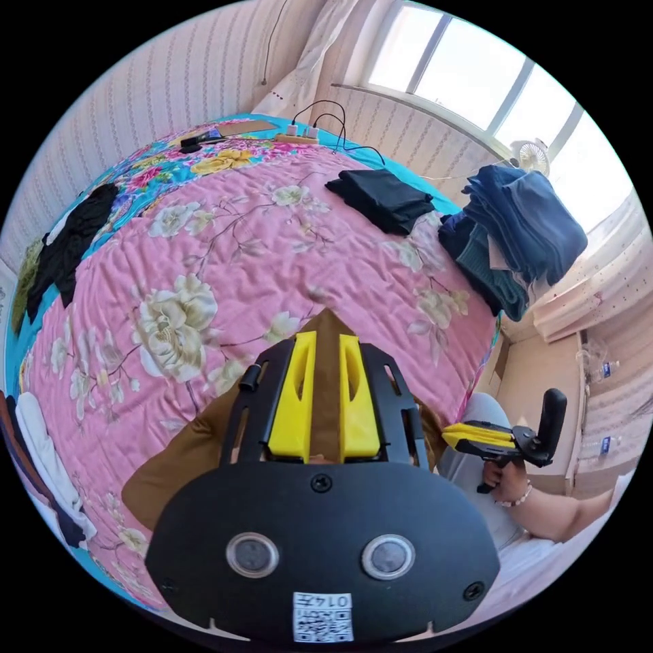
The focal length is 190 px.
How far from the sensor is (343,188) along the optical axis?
422 mm

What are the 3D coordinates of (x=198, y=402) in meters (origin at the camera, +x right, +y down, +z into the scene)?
(-0.182, 0.096, 0.222)

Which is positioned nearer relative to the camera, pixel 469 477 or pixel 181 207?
pixel 469 477

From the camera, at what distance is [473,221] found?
35.1 centimetres

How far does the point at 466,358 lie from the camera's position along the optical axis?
343 mm

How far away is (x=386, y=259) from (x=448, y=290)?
16.6 cm

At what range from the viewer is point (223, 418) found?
210 millimetres

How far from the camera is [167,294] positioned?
26.2 cm

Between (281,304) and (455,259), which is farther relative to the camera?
(455,259)

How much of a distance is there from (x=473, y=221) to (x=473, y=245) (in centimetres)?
6.8

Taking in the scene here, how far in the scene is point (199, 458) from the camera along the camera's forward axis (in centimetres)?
18.9

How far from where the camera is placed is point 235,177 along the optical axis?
404mm

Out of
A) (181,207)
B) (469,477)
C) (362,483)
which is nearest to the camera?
(362,483)

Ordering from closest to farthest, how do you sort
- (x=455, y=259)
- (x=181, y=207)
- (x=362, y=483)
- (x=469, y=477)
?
(x=362, y=483) → (x=469, y=477) → (x=181, y=207) → (x=455, y=259)

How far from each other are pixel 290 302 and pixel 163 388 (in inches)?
9.64

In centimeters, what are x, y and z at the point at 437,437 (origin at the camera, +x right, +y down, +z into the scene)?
(18.6, 17.7, 26.6)

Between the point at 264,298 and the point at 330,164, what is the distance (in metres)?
0.565

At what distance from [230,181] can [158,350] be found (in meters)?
0.480

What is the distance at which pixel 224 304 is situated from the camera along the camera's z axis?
0.910ft

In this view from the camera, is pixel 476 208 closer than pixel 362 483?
No

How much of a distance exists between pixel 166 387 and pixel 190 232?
0.302m

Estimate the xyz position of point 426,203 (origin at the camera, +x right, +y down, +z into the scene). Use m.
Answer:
(0.297, -0.395, 0.456)

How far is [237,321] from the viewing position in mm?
271
